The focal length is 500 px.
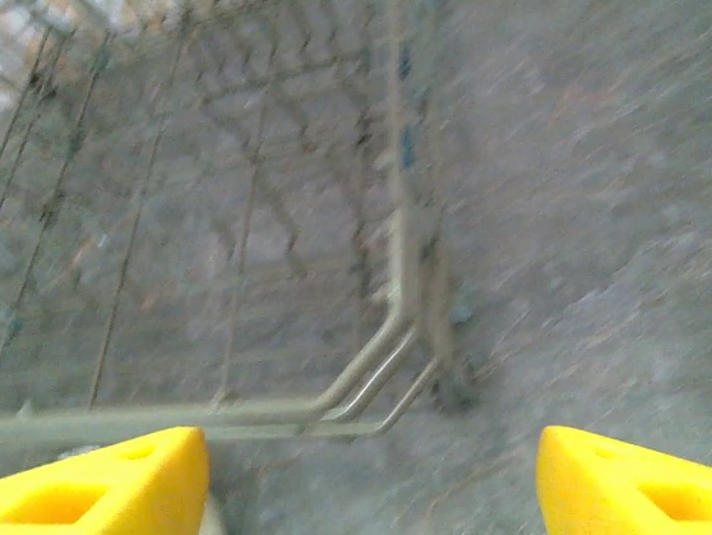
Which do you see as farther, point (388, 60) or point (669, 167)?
point (669, 167)

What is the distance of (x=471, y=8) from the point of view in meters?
0.425

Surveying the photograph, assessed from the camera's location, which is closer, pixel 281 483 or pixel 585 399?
pixel 585 399

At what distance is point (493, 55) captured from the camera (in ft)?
1.293

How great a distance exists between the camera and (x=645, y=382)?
25.9 centimetres

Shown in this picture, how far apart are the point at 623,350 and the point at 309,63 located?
1.202 feet

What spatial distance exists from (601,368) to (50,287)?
0.464 meters

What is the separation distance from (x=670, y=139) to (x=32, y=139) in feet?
2.142

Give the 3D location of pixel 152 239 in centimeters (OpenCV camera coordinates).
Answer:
(-18.0, -2.5, 44.4)

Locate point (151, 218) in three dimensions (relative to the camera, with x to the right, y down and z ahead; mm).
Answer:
(-186, -44, 457)

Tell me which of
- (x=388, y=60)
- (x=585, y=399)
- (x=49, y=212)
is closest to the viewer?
(x=388, y=60)

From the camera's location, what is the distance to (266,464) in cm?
31.8

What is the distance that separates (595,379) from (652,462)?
0.707 feet

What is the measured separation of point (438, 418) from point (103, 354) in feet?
0.889

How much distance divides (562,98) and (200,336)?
1.045 ft

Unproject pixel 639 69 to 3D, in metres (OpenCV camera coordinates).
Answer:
(0.199, -0.139, 0.340)

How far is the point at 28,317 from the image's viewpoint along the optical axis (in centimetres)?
46.1

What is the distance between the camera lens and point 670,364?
0.848 feet

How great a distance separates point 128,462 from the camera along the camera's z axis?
76mm

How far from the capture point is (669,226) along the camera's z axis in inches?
11.35

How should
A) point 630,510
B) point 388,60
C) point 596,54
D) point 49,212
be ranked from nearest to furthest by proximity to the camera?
point 630,510 → point 388,60 → point 596,54 → point 49,212

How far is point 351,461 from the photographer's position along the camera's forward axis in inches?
11.75

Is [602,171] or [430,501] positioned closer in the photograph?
[430,501]
